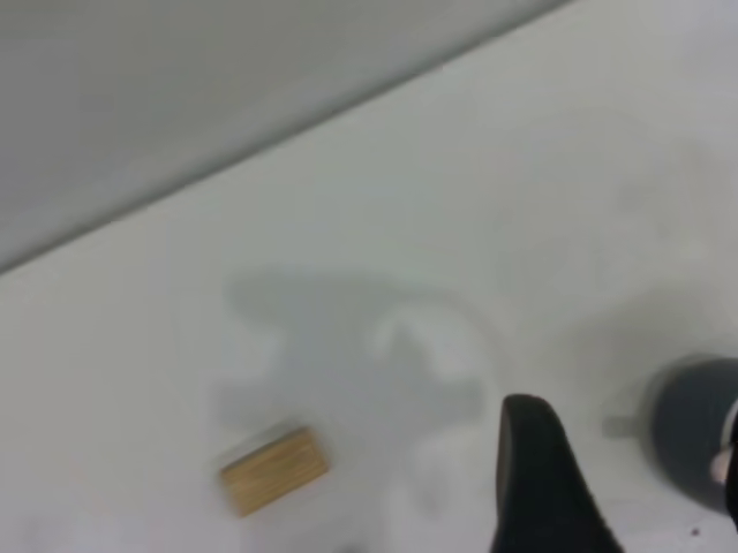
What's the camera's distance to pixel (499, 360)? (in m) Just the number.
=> 0.463
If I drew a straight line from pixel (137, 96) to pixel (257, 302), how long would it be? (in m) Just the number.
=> 0.146
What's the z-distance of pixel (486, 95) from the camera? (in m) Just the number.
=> 0.481
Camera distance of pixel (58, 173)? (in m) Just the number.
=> 0.455
